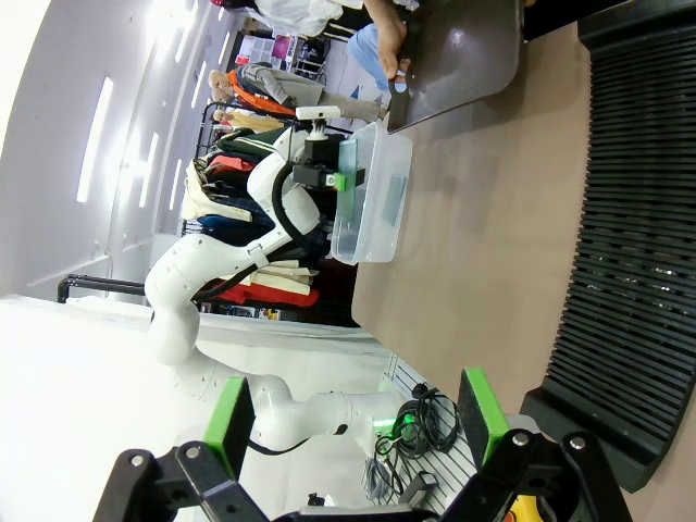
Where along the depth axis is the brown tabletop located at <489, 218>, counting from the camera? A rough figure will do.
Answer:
587 millimeters
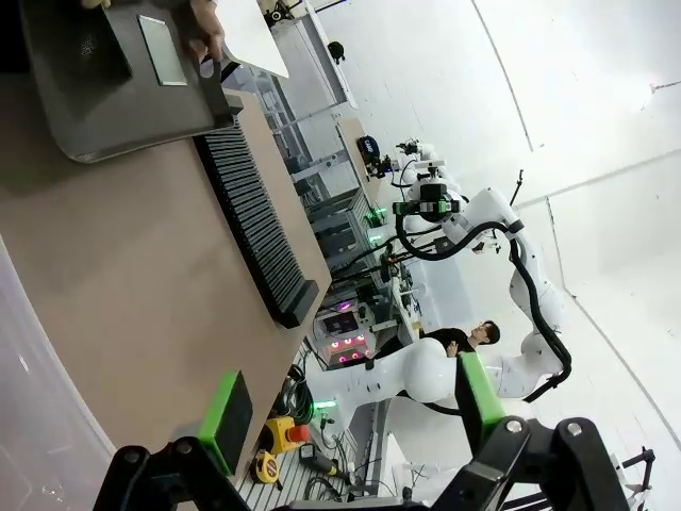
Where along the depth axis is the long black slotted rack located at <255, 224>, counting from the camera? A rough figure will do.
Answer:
741 millimeters
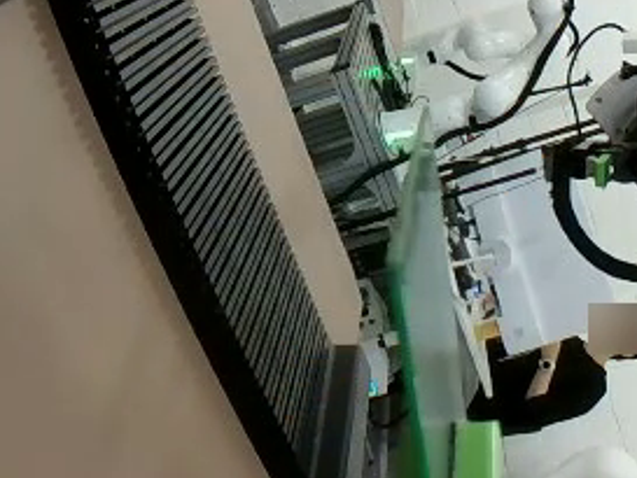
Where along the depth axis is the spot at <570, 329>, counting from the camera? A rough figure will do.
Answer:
2571 millimeters
